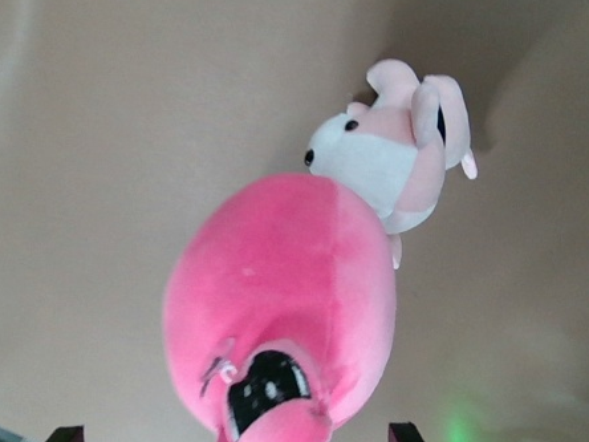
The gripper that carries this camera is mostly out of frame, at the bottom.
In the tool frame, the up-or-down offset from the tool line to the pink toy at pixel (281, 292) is 1.9 cm up.
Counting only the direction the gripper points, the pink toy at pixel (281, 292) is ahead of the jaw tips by 12.3 cm.
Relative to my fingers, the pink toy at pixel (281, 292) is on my right.
